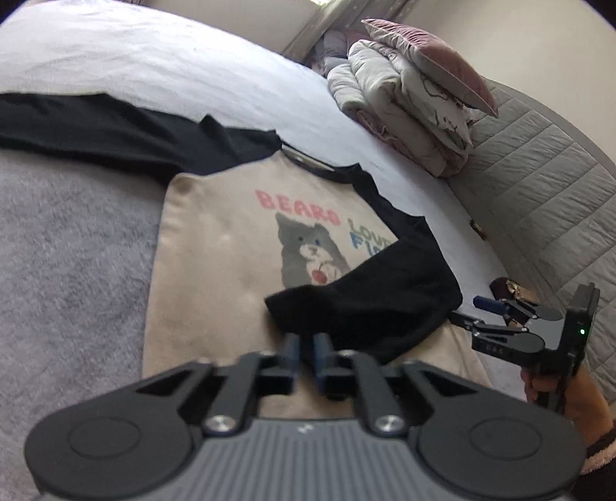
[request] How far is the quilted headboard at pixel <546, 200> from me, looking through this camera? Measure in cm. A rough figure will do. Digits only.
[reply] 72
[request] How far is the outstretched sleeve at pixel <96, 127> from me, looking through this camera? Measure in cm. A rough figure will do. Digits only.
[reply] 20
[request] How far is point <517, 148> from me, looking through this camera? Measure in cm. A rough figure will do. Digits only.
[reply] 85
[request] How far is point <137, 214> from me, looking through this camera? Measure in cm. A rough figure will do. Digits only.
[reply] 18
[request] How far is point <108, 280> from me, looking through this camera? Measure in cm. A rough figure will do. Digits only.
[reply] 14
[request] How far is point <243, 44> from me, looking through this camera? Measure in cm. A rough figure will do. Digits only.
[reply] 90
